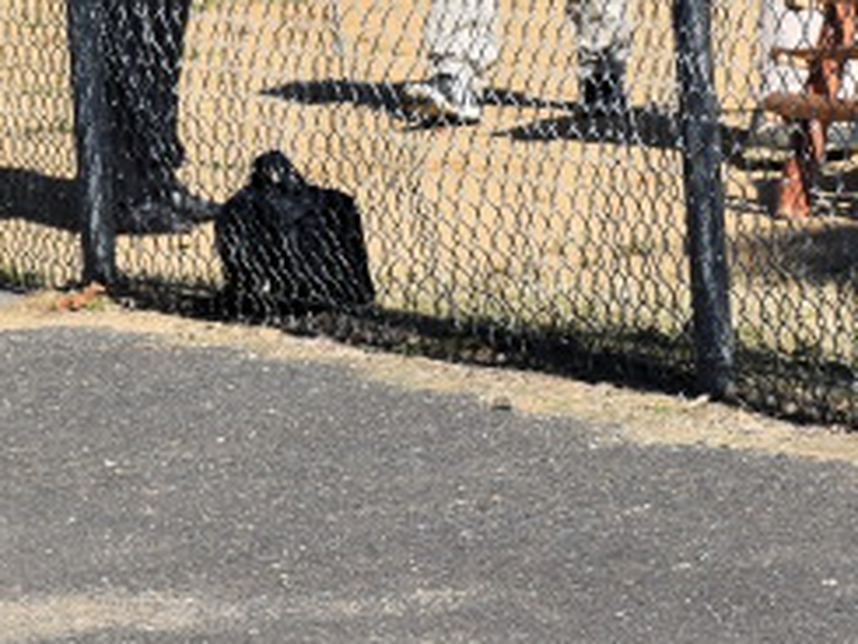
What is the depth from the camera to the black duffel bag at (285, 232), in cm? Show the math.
Opposite edges: (278, 149), (278, 312)
Real size across the view ≈ 29.0 cm
Size in the image = 312 - 149 = 163 px
Focal length ≈ 9800 px
Distance from the camera = focal length × real size / size in the image = 9800 × 29.0 / 163 = 1743.6 cm
